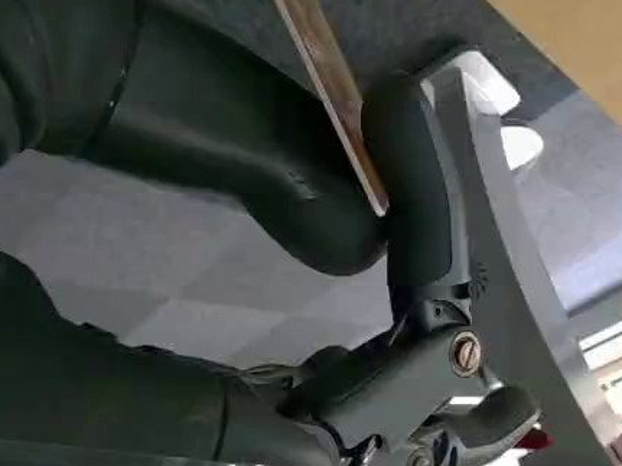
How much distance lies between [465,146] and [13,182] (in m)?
1.013

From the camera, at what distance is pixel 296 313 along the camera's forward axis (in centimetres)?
247.4

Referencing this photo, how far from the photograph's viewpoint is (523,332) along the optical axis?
3.727ft

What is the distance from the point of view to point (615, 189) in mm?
2201

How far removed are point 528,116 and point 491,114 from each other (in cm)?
25.9

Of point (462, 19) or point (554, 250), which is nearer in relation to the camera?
point (462, 19)

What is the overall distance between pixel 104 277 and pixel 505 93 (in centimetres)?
126.5

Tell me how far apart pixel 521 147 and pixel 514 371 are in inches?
34.84

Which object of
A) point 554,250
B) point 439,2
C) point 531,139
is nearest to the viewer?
point 439,2

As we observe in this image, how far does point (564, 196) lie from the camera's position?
7.081ft

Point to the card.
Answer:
[306, 29]

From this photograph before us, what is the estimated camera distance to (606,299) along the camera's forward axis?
11.033 feet

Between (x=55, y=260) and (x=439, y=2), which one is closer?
(x=439, y=2)

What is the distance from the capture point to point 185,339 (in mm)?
2455

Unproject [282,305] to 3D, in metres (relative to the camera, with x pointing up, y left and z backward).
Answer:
(-0.269, 0.097, -2.378)

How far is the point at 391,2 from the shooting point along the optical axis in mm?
1272

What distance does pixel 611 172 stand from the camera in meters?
2.076

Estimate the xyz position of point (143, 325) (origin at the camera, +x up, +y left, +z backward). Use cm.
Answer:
(-32.1, 56.5, -228.7)
